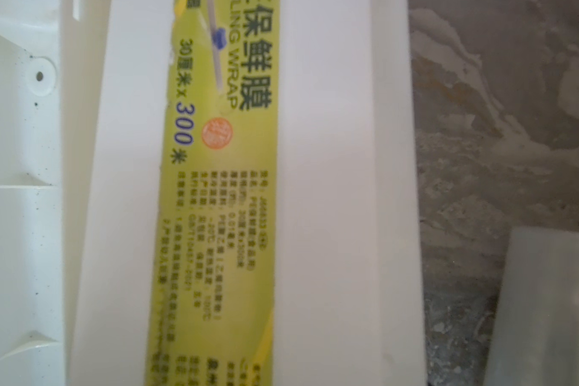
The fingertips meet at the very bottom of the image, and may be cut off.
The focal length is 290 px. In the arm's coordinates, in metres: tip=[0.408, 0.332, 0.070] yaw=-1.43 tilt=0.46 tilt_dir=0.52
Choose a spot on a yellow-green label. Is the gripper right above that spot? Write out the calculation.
Yellow-green label: pixel (208, 381)
Going straight down, the gripper lands at: (255, 382)
Offset right in the picture: about -0.006 m
Offset up in the picture: about 0.017 m
Picture right, in the arm's axes = (cos(yaw), sin(yaw)) = (cos(-1.43), sin(-1.43)) = (0.140, -0.990)
Picture up, in the arm's axes = (-sin(yaw), cos(yaw)) = (0.990, 0.140)
Move = offset right * picture right + offset up * picture up = -0.006 * (0.140, -0.990) + 0.017 * (0.990, 0.140) = (0.016, 0.008) m
Target = tip + move = (0.408, 0.332) + (0.016, 0.008) = (0.424, 0.340) m
Length of the move = sqrt(0.016^2 + 0.008^2) = 0.018 m
Lined up (within 0.02 m)? 0.018 < 0.02, so yes
